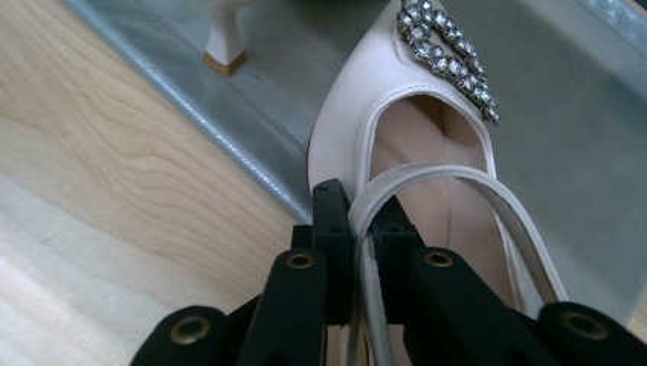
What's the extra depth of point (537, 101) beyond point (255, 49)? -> ~2.9 centimeters.
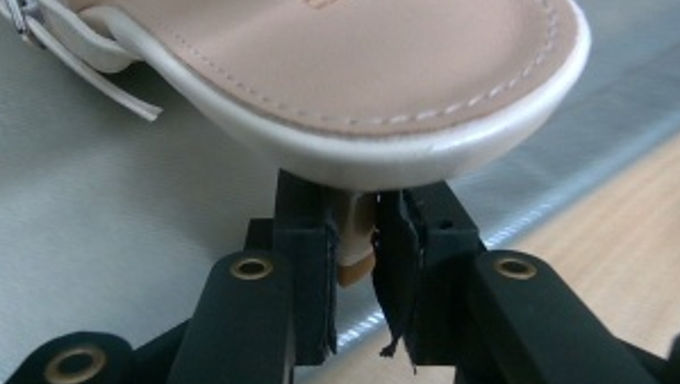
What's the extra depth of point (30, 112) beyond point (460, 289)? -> ~7.0 centimeters.
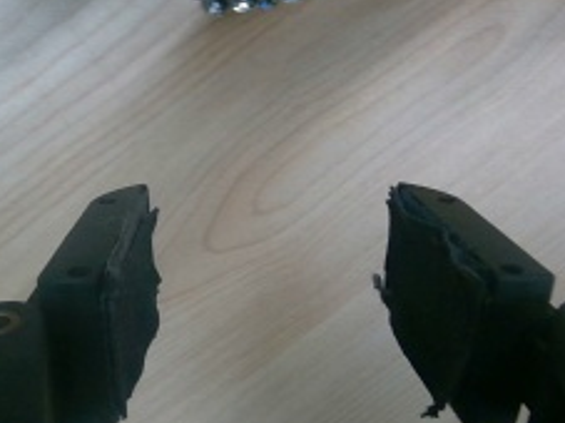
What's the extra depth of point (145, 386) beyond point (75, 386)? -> ~11.7 centimeters.
